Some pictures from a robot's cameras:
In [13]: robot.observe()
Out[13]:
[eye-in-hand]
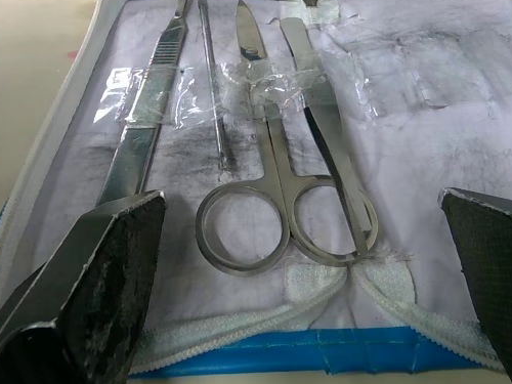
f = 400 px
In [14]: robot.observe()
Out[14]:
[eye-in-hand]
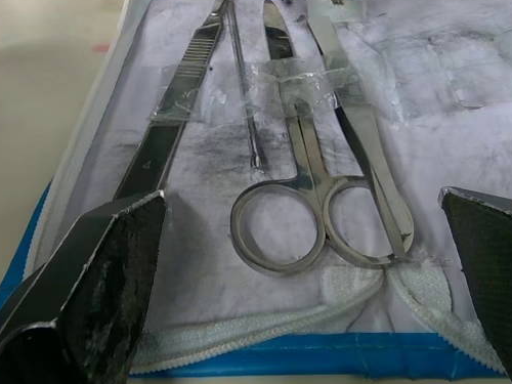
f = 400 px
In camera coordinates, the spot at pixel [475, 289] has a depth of 82 mm.
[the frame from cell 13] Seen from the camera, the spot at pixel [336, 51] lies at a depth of 139 mm.
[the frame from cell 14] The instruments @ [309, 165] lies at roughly 108 mm from the camera.
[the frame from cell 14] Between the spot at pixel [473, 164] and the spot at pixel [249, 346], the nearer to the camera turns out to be the spot at pixel [249, 346].
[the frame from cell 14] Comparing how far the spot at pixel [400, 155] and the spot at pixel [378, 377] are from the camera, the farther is the spot at pixel [400, 155].
